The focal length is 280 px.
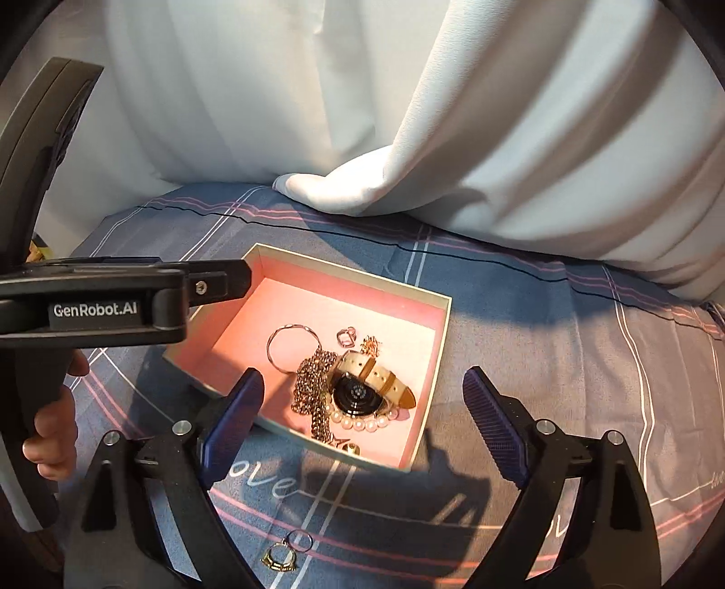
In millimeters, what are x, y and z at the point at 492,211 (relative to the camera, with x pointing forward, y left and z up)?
(242, -127, 79)

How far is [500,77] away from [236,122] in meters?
0.352

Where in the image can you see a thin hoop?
[290,342]

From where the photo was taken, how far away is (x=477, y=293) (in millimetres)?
289

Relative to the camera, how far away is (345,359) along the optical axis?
7.25 inches

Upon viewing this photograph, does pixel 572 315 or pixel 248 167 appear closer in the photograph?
pixel 572 315

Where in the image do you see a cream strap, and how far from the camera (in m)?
(372, 378), 0.174 m

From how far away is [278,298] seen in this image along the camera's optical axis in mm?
285

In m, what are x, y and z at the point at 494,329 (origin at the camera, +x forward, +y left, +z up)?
(0.257, -0.134, -0.037)

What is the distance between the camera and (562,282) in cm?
28.8

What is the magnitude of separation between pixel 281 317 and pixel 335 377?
0.091 m

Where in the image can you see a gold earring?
(279,555)

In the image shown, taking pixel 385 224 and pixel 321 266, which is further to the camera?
pixel 385 224

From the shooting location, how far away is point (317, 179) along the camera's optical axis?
0.340 m

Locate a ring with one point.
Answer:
(348,336)

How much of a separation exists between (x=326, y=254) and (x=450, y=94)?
23.6 cm

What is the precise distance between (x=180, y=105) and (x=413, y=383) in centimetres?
48.3

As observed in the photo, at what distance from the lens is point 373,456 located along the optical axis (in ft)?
0.606

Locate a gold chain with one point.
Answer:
(313, 385)

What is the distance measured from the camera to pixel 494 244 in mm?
338

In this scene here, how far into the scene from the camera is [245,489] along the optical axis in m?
0.156

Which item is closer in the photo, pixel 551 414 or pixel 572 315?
pixel 551 414
